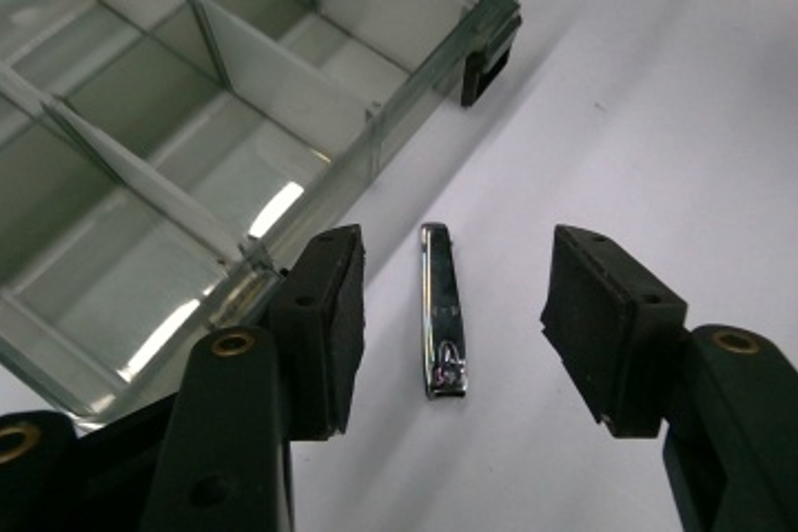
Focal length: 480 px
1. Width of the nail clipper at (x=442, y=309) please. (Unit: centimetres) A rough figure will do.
1 centimetre
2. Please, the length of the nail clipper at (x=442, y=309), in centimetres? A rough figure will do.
I'd say 6 centimetres.
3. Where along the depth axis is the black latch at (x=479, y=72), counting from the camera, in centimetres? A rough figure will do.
Estimated at 16 centimetres.
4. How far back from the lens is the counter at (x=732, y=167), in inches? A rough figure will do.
It's 8 inches away.
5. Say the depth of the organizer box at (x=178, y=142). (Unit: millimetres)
162 millimetres.
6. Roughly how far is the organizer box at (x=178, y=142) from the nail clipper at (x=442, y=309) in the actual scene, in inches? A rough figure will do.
That's roughly 4 inches.
